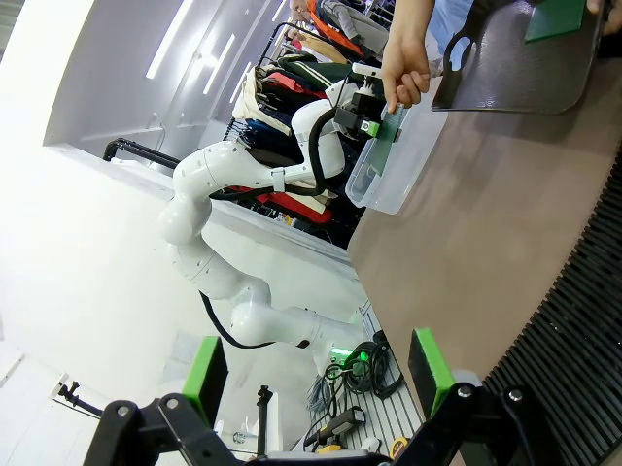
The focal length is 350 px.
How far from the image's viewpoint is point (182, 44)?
3193 mm

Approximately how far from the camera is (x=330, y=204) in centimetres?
222.7

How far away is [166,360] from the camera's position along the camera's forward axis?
2.241 meters

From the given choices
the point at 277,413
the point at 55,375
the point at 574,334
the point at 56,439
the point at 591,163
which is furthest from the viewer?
the point at 55,375

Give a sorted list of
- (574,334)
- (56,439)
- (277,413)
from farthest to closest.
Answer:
(56,439)
(277,413)
(574,334)

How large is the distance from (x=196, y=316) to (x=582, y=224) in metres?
2.157

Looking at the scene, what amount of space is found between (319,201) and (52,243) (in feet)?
5.968

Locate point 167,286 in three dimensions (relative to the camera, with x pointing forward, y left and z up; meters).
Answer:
(2.061, 0.902, -0.285)

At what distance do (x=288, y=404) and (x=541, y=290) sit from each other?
2.383m

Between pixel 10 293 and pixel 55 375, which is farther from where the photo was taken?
pixel 55 375

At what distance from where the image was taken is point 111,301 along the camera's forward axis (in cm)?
207.4

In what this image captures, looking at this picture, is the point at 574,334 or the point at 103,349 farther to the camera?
the point at 103,349

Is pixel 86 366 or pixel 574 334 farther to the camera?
pixel 86 366

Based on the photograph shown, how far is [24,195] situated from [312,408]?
2230 millimetres

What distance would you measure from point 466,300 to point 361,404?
519mm

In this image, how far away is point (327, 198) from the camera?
2.149 metres

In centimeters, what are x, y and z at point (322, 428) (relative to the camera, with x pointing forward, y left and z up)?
(91.0, -2.9, -53.8)

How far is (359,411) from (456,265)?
518 millimetres

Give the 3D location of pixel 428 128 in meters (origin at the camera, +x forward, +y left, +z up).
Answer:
(0.750, -0.266, 0.259)

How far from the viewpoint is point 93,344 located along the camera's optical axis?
2.181 m

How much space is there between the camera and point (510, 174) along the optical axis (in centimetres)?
48.1

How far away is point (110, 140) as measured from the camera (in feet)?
8.800

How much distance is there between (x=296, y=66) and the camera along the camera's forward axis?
1772 mm
